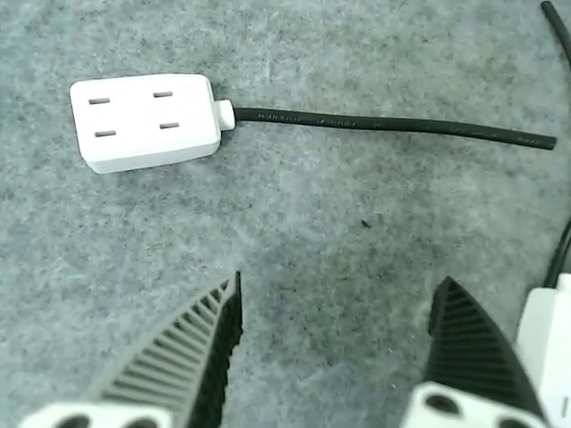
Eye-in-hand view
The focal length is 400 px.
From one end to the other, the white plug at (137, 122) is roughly 5.6 centimetres.
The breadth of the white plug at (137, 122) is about 3.2 centimetres.
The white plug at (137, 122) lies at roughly 14.1 centimetres from the camera.
